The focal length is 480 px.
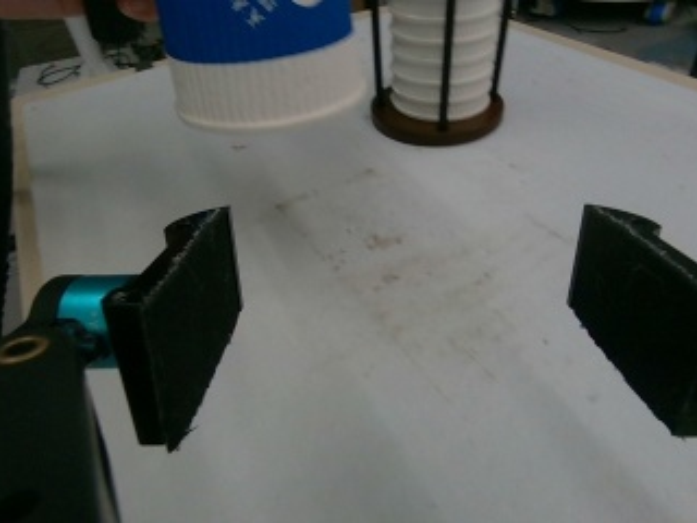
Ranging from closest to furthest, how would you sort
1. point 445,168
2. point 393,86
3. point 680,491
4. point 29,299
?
1. point 680,491
2. point 29,299
3. point 445,168
4. point 393,86

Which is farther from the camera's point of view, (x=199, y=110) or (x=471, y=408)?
(x=471, y=408)

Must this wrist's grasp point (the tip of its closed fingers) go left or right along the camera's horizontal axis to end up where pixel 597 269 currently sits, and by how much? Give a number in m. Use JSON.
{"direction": "right", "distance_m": 0.040}

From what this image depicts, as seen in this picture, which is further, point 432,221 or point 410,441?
point 432,221

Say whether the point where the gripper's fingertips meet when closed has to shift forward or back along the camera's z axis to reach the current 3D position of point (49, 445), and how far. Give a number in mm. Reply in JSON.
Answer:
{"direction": "back", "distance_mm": 60}

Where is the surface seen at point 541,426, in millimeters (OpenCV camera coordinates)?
(77, 65, 184)

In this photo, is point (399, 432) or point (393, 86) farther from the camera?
point (393, 86)

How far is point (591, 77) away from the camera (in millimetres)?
424

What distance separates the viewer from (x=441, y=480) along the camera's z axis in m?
0.173

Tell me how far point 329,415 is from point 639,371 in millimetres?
134

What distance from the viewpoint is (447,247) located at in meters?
0.267

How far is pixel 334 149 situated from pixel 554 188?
0.160m

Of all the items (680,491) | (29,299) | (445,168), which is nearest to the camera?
(680,491)

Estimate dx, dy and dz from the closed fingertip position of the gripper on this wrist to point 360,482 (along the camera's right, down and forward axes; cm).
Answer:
(-0.9, 7.6, 6.3)

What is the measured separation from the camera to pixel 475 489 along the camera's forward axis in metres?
0.169

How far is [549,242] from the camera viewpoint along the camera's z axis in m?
0.262

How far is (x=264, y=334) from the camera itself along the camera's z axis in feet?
0.760

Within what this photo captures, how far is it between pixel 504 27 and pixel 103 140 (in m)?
0.330

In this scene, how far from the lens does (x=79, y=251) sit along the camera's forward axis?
0.958 feet

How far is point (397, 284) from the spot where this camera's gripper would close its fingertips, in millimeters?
137

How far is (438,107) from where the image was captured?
346 mm

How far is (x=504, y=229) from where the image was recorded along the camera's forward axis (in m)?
0.274

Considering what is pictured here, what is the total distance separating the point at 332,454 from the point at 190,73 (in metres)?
0.149

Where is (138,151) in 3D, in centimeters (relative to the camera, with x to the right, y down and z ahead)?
(-16.6, -8.7, 38.1)

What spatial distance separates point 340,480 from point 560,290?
5.59 inches

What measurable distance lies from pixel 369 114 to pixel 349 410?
0.903 ft

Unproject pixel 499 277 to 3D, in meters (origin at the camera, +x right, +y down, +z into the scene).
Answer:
(0.080, 0.009, 0.246)
